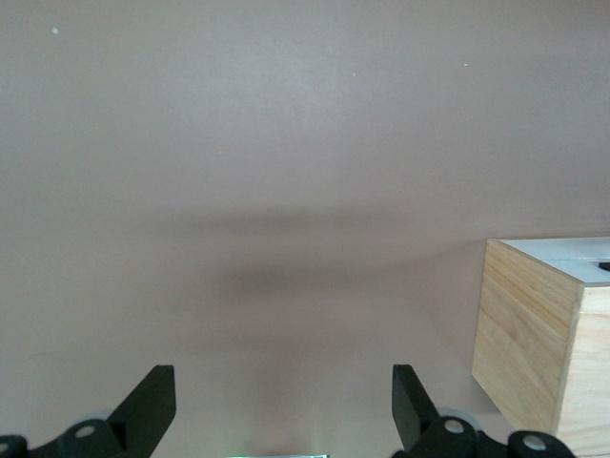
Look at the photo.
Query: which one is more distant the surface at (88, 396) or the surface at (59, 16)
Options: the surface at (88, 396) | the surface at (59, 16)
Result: the surface at (88, 396)
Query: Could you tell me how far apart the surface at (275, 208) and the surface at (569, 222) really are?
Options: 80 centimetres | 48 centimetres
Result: 48 centimetres
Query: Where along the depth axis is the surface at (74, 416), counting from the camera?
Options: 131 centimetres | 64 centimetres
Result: 64 centimetres
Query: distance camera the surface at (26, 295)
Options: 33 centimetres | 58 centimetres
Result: 58 centimetres
